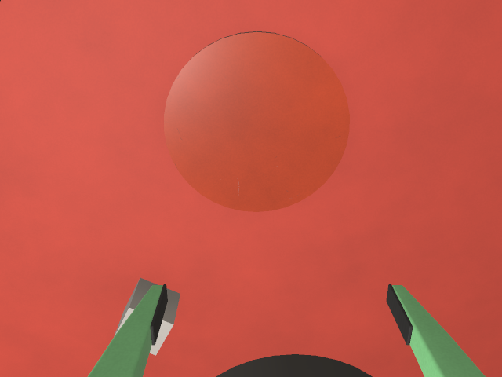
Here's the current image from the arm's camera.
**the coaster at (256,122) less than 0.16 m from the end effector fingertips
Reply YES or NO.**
YES.

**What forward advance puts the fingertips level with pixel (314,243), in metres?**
0.10 m.

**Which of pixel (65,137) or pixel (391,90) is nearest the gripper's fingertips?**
Pixel (391,90).

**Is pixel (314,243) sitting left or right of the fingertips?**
Right.

